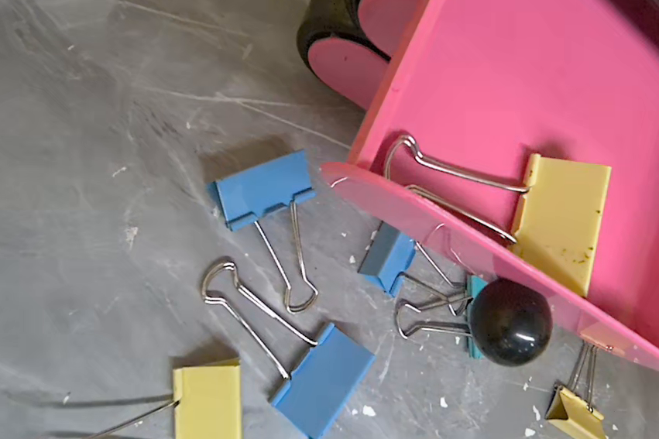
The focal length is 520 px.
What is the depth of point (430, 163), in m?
0.200
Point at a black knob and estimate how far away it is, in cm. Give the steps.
Location: (507, 310)
Edge pixels: (473, 301), (546, 346)
Apparent size = √((546 - 473)² + (346 - 301)²) = 86 px
True size ≈ 3.0 cm
Distance from the camera = focal length · true size / apparent size = 520 · 3.0 / 86 = 18.1 cm
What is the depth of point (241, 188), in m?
0.261
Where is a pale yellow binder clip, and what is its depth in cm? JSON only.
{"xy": [574, 413], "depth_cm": 37.4}
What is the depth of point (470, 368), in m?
0.347
